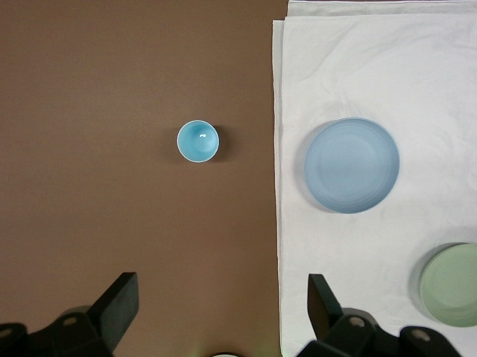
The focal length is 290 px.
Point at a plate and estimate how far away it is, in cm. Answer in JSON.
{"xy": [352, 158], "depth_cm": 60.4}
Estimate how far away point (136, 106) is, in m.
0.600
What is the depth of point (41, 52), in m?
0.583
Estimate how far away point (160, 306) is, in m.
0.670
